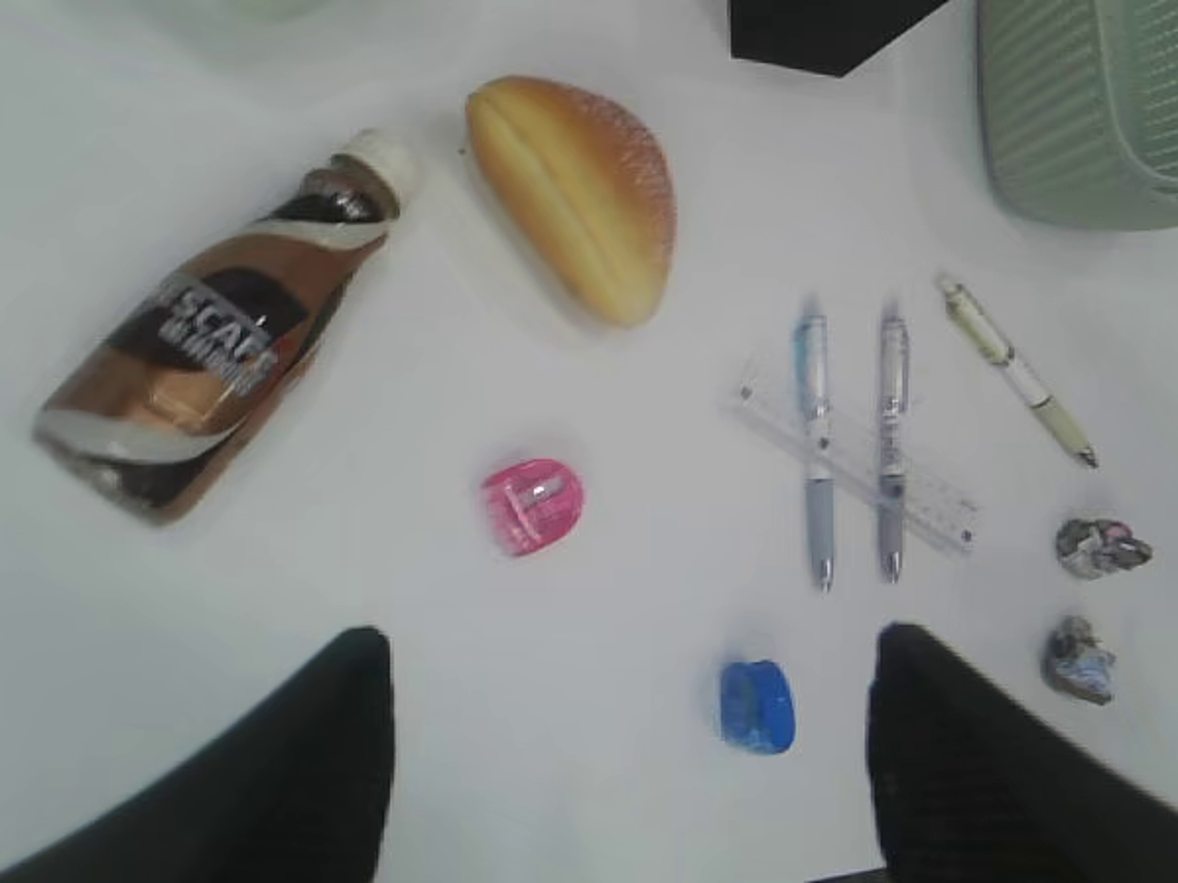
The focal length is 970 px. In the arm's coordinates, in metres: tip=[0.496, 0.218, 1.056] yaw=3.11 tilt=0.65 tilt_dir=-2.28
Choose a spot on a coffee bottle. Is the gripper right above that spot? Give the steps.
Coffee bottle: at (166, 403)
Going straight down, the gripper lands at: (305, 601)
Error right in the image ~ -0.053 m
Error up in the image ~ 0.065 m
Image right, in the arm's axes = (cos(yaw), sin(yaw)) = (cos(3.11), sin(3.11)) = (-1.000, 0.032)
Image up, in the arm's axes = (-sin(yaw), cos(yaw)) = (-0.032, -1.000)
Move = error right * image right + error up * image up = -0.053 * (-1.000, 0.032) + 0.065 * (-0.032, -1.000) = (0.051, -0.067) m
Target = tip + move = (0.496, 0.218) + (0.051, -0.067) = (0.547, 0.151) m
Distance to move = sqrt(0.051**2 + (-0.067)**2) = 0.084 m
Lined up (within 0.02 m)? 0.084 >= 0.02, so no
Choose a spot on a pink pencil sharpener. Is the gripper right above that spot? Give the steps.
Pink pencil sharpener: at (532, 497)
Going straight down, the gripper lands at: (305, 601)
Error right in the image ~ 0.087 m
Error up in the image ~ 0.043 m
Image right, in the arm's axes = (cos(yaw), sin(yaw)) = (cos(3.11), sin(3.11)) = (-1.000, 0.032)
Image up, in the arm's axes = (-sin(yaw), cos(yaw)) = (-0.032, -1.000)
Move = error right * image right + error up * image up = 0.087 * (-1.000, 0.032) + 0.043 * (-0.032, -1.000) = (-0.088, -0.040) m
Target = tip + move = (0.496, 0.218) + (-0.088, -0.040) = (0.408, 0.178) m
Distance to move = sqrt((-0.088)**2 + (-0.040)**2) = 0.097 m
Lined up (within 0.02 m)? 0.097 >= 0.02, so no
